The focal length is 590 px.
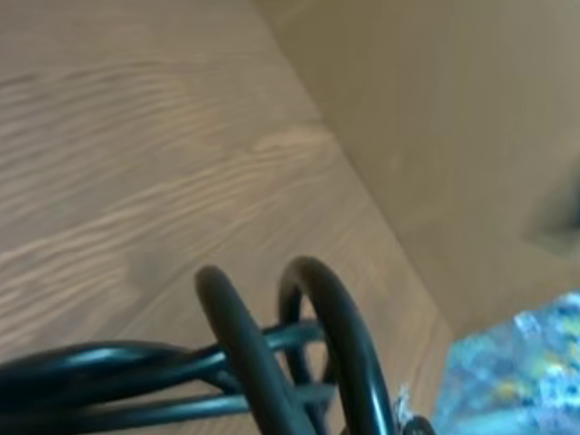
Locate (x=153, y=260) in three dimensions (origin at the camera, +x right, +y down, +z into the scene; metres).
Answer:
(-0.109, 0.035, 0.511)

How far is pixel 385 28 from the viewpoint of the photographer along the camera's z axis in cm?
86.7

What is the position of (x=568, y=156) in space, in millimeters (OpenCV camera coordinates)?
(407, -90, 811)

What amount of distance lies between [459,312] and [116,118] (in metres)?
0.634

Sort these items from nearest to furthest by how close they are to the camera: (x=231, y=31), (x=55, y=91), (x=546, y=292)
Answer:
(x=55, y=91) → (x=231, y=31) → (x=546, y=292)

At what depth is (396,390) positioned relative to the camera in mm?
725

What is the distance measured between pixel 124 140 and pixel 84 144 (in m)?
0.045

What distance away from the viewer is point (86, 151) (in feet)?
1.680

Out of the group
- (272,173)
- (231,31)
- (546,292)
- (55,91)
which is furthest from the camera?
(546,292)

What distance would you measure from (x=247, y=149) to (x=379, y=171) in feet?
0.959

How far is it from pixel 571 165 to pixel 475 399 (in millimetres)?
456

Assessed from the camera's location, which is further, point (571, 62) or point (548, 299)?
point (548, 299)

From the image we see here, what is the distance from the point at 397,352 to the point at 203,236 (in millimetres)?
341

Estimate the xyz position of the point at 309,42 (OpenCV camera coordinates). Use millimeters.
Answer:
(33, -269, 920)

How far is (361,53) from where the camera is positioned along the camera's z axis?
2.924 feet

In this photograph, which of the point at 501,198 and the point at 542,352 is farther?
the point at 542,352

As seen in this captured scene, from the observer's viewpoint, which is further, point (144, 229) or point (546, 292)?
point (546, 292)

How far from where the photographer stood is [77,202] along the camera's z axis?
0.479 m

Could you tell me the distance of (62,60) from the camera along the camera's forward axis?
54.0 cm

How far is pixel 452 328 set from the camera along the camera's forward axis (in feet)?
3.174

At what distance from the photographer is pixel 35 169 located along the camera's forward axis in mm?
463

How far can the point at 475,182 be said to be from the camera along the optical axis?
0.878 metres

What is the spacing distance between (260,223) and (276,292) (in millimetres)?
84
